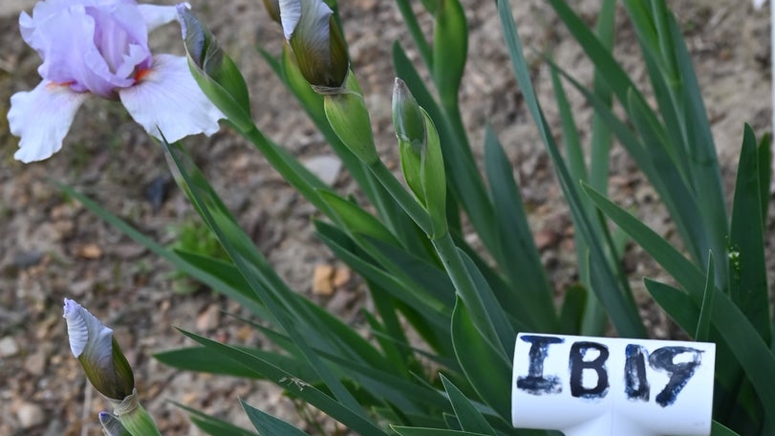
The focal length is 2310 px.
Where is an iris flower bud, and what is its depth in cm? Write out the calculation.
Position in the image: (216, 71)
Edges: (179, 9), (249, 126)
Apparent size = √((249 - 179)² + (126 - 9)²) = 136 px
Real size ≈ 5.2 cm
Depth = focal length × real size / apparent size = 2310 × 5.2 / 136 = 88.3 cm
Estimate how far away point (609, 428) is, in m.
0.730
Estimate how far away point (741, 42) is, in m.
1.344
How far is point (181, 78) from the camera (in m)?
0.891
